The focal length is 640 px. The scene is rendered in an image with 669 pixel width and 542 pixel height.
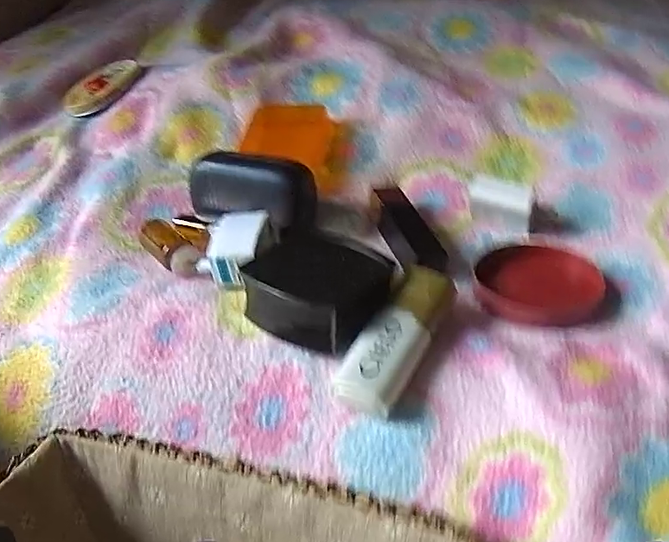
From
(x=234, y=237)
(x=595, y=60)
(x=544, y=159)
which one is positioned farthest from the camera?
(x=595, y=60)

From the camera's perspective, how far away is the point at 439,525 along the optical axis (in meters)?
0.240

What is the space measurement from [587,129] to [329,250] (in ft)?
0.812

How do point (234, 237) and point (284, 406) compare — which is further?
point (234, 237)

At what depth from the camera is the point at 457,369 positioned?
30.0 centimetres

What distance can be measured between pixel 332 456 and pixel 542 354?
11.4cm

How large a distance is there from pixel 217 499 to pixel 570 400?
167 mm

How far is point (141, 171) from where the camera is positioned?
1.526ft

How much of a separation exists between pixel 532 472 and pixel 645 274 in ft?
0.553

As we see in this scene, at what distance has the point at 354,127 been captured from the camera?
0.483 metres

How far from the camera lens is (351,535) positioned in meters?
0.254

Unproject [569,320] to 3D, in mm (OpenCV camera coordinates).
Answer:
(124, 24, 326)

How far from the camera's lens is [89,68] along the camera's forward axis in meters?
0.580

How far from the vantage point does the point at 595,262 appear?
0.372 meters

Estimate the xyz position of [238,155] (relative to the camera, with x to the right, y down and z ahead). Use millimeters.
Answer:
(-61, -74, 403)

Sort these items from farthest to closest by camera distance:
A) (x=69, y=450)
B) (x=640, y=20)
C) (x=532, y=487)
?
1. (x=640, y=20)
2. (x=69, y=450)
3. (x=532, y=487)

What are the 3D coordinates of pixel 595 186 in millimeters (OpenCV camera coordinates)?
(178, -63, 421)

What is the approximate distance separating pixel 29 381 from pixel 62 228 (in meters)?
0.135

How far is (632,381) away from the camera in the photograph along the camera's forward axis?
0.283 meters

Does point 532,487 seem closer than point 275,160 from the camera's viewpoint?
Yes

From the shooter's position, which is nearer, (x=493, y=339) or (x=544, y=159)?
(x=493, y=339)

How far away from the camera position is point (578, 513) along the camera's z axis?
0.779ft

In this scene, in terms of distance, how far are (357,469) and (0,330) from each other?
23.8 centimetres
